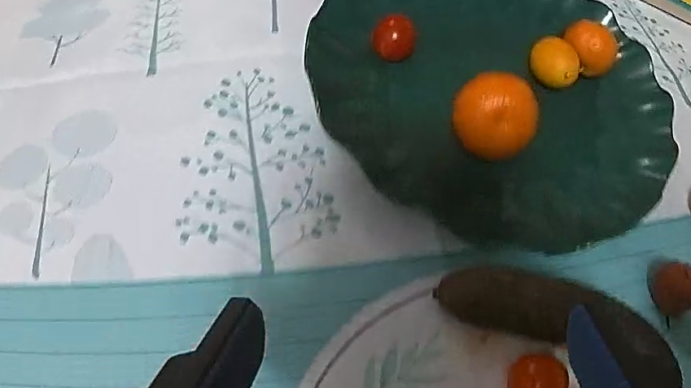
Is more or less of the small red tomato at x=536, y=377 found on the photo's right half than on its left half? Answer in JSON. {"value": "more"}
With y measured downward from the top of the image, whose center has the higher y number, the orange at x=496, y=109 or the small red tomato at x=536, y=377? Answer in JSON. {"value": "the small red tomato"}
